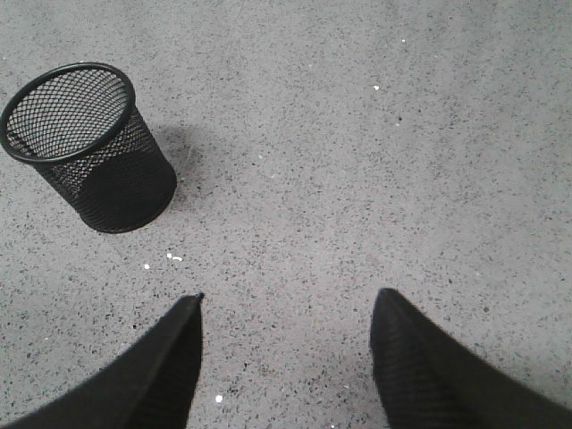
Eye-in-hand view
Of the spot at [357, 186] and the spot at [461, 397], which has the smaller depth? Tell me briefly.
Should be the spot at [461, 397].
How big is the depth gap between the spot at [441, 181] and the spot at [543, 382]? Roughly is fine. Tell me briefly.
0.08 meters more distance.
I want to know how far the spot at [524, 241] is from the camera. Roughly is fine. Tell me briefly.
It's about 0.31 meters away.
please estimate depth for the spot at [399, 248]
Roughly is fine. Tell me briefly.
Its depth is about 0.31 meters.
